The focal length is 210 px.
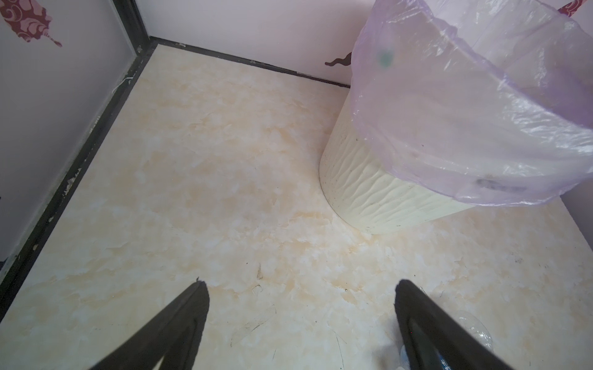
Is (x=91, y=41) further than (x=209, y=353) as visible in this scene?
Yes

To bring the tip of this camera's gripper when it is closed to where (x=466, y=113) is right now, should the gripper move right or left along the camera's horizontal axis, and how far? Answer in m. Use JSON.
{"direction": "right", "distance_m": 0.122}

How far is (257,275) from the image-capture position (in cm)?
31.9

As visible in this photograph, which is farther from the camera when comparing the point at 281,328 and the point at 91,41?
the point at 91,41

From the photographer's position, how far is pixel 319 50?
543mm

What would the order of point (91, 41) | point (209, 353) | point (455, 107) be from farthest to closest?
point (91, 41)
point (209, 353)
point (455, 107)

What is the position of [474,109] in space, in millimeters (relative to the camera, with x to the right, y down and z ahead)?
(123, -44, 146)

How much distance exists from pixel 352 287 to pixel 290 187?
0.194 meters

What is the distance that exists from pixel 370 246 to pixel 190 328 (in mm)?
353

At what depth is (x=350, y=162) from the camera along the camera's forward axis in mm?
293

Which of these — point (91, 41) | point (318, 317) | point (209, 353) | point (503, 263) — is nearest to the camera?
point (209, 353)

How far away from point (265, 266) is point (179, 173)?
21.0 centimetres

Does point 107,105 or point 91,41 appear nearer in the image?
point 91,41

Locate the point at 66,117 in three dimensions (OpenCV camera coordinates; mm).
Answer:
(-406, -95, 359)

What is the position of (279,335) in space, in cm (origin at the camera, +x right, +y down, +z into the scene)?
(-2.8, 21.1, 29.2)

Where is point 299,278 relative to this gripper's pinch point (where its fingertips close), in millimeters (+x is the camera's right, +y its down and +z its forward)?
(1, 102, 237)

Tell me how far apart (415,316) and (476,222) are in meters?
0.528

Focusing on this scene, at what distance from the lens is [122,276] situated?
28.1cm

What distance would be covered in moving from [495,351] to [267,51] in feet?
2.434

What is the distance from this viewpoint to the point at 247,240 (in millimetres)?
338

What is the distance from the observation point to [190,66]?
1.569 feet

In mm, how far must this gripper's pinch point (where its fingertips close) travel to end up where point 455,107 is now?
163

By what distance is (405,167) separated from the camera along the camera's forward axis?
0.208 m

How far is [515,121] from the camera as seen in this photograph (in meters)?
0.134

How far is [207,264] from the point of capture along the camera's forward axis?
31.0 cm

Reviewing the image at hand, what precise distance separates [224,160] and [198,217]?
4.26 inches

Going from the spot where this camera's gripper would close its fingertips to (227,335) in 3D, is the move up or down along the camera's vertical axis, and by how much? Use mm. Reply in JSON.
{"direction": "down", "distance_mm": 150}
